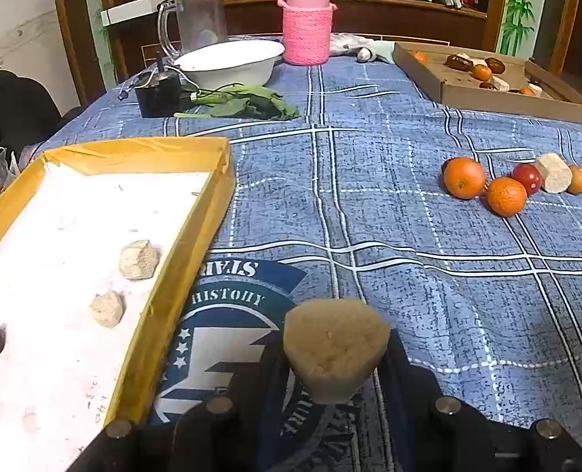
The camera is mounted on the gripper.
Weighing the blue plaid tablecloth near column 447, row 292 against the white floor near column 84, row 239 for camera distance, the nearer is the blue plaid tablecloth.
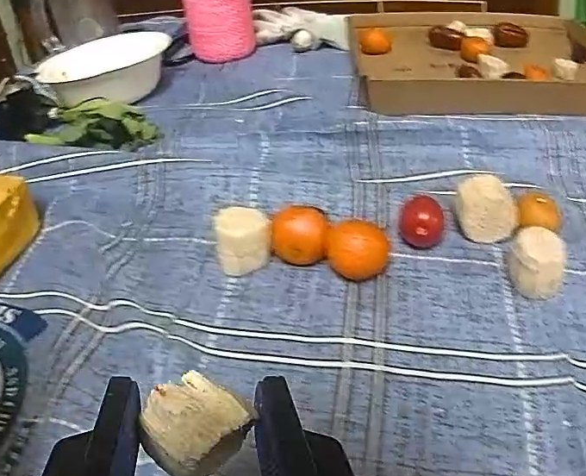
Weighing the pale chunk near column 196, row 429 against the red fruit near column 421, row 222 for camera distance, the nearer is the pale chunk.
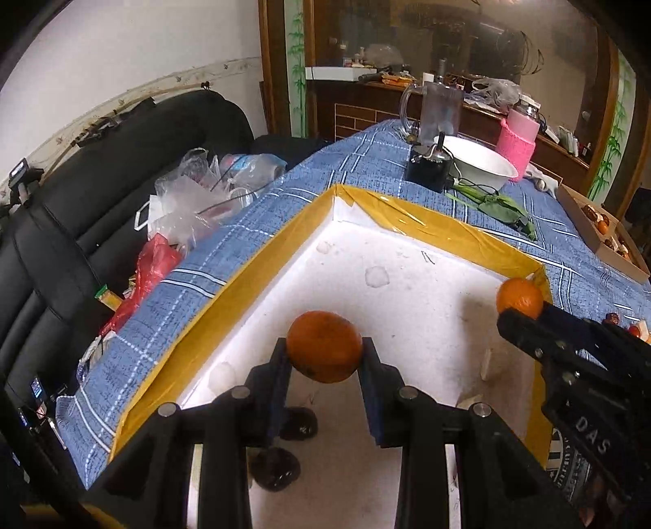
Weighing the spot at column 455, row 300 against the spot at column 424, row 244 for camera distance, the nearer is the spot at column 455, row 300.
